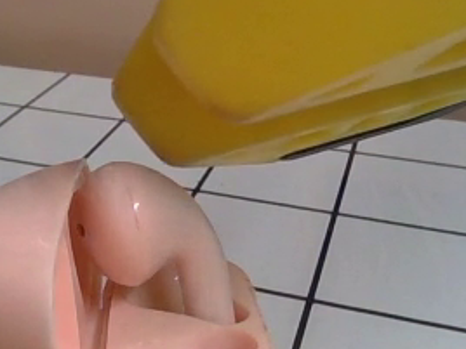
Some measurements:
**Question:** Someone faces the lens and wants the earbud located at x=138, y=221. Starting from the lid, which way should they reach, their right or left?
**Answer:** left

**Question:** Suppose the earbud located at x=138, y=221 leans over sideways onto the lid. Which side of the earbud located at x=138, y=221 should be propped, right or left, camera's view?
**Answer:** left

